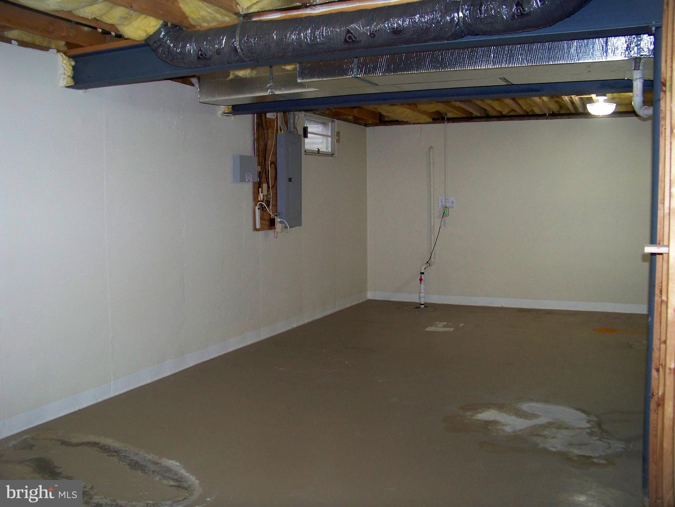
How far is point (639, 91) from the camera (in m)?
3.719
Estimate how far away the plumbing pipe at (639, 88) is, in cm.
379.3
